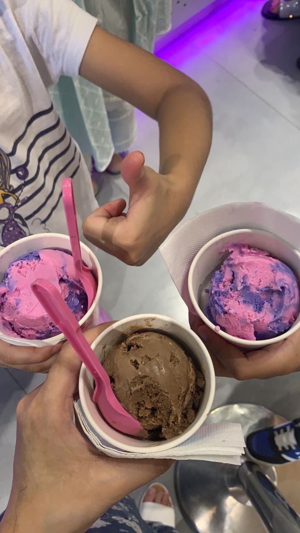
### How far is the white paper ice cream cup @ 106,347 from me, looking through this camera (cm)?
It's about 37.1cm away.

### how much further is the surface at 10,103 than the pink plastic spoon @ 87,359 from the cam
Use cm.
Depth difference is 13.9cm.

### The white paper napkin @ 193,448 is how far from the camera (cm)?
The white paper napkin @ 193,448 sits about 33.5cm away.

